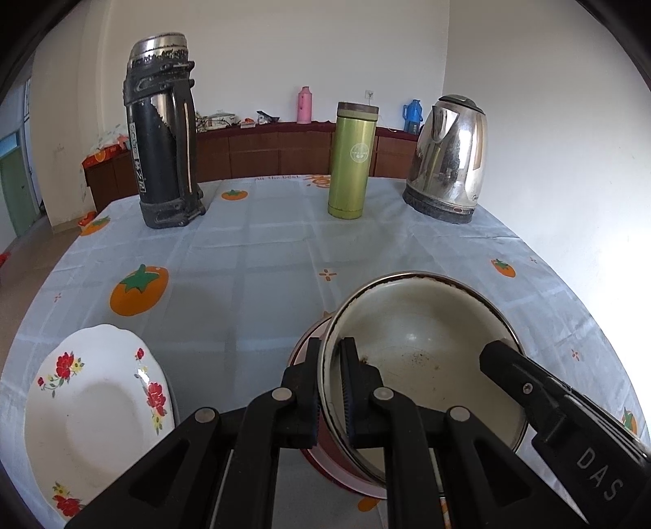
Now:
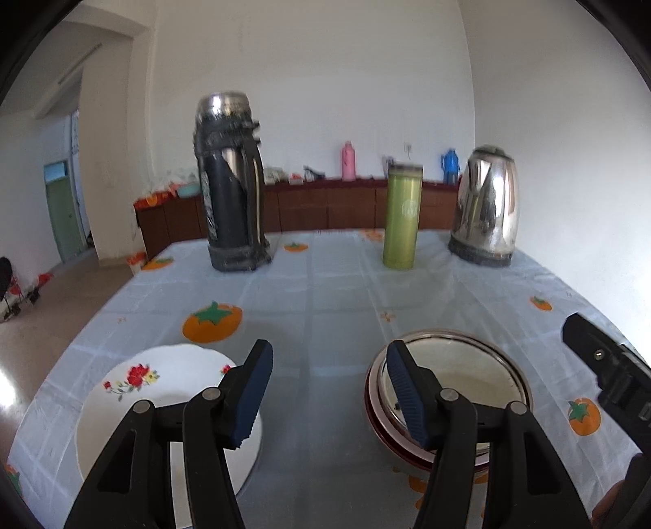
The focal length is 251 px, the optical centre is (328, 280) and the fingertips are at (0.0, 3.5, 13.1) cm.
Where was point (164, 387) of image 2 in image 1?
[88, 376]
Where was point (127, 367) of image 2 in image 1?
[55, 357]
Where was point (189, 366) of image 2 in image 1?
[108, 350]
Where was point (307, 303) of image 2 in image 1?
[239, 260]
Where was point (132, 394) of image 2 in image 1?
[64, 388]
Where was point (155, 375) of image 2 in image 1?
[80, 363]
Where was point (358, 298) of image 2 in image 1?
[296, 252]
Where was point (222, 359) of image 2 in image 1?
[136, 342]
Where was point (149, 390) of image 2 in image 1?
[76, 381]
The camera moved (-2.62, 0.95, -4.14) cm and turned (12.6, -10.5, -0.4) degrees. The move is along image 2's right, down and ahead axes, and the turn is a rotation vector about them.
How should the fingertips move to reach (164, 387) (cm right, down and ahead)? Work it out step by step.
Match in image 1: (88, 376)
Lens distortion: too large to triangulate
Estimated depth ≈ 19.0 cm
Right of the camera ≈ -15.9 cm
Down from the camera ≈ 10.5 cm
Offset = (right, down, depth) - fingertips = (-15.9, 10.5, 19.0) - (0.0, 3.5, 13.1) = (-15.9, 7.0, 5.9) cm
Between the fingers? no
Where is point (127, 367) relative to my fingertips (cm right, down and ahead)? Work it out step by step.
Match in image 1: (55, 357)
Lens distortion: too large to triangulate
Estimated depth ≈ 17.8 cm
Right of the camera ≈ -19.9 cm
Down from the camera ≈ 8.6 cm
Offset = (right, down, depth) - fingertips = (-19.9, 8.6, 17.8) - (0.0, 3.5, 13.1) = (-19.9, 5.1, 4.7) cm
Between the fingers? no
